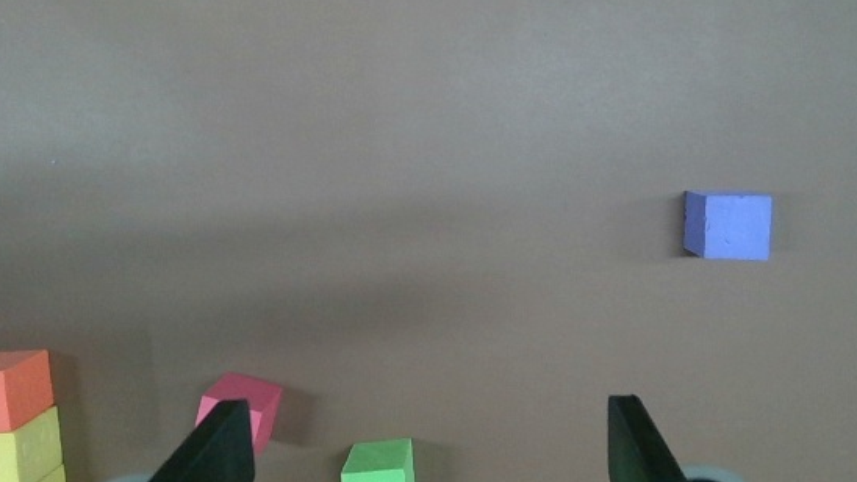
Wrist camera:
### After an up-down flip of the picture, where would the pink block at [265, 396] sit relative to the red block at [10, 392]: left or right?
Right.

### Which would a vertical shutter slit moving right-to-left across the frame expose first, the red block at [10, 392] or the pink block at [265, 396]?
The pink block.

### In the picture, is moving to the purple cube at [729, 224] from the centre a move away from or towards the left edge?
Away from.

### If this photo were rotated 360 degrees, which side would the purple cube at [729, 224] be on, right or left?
Right.

